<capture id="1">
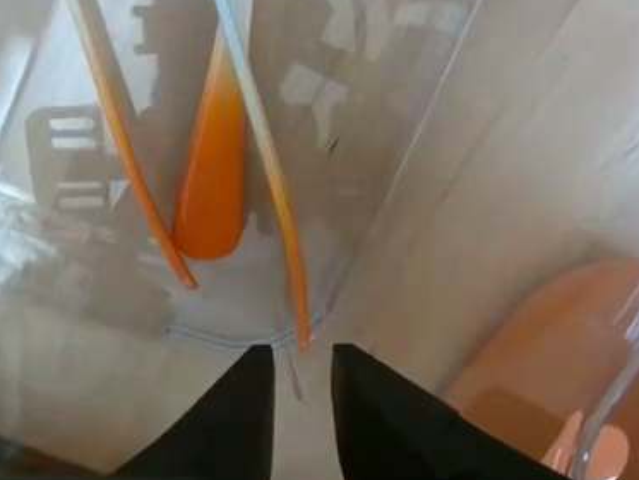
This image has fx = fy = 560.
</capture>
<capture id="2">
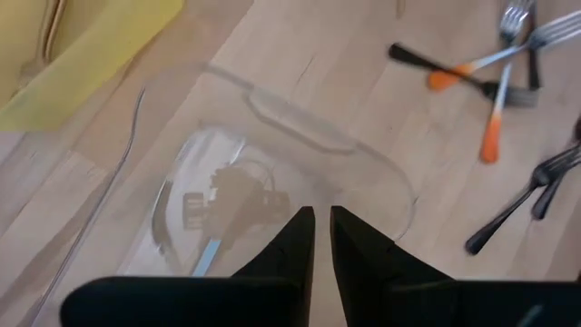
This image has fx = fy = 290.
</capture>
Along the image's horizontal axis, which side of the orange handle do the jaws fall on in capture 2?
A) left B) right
A)
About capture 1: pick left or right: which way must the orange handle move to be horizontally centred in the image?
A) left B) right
B)
